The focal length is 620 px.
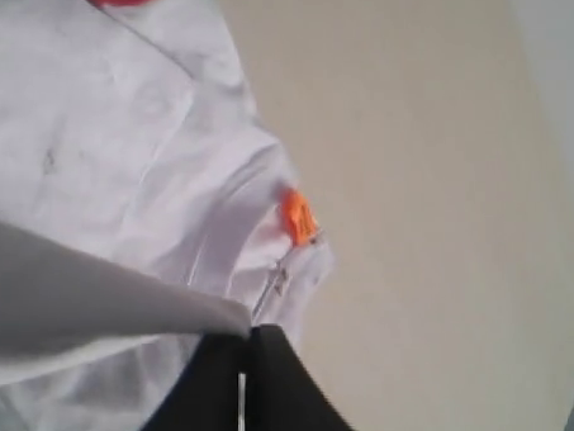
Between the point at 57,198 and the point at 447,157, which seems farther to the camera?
the point at 447,157

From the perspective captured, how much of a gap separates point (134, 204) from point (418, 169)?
0.236 metres

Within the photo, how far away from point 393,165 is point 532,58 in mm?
201

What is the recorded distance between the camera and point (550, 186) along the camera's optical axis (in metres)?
0.581

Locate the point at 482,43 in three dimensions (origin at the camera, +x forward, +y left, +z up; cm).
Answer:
(48.3, -14.6, 13.0)

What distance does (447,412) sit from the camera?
0.476m

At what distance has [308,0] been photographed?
0.347 m

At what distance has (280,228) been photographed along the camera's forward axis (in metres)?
0.323

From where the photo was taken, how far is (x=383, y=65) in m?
0.399

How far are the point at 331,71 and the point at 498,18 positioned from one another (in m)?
0.204

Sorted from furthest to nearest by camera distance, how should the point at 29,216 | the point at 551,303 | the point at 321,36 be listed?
the point at 551,303 → the point at 321,36 → the point at 29,216

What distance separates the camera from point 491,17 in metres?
0.490

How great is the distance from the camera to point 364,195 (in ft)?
1.289

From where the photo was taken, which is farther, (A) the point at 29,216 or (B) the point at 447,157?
(B) the point at 447,157

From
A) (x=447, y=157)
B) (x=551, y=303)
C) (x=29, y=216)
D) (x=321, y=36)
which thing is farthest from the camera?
(x=551, y=303)

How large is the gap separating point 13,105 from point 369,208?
0.238 m

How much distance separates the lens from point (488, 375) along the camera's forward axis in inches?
20.39

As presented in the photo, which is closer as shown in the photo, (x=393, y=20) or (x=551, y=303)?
(x=393, y=20)

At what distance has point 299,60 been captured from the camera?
34.5cm

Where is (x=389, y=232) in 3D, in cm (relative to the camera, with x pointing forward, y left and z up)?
(41.3, -6.6, -1.1)

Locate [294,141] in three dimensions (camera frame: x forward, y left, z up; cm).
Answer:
(34.5, -0.4, 4.1)

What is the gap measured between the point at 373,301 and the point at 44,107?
251 mm

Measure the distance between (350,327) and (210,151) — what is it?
168mm
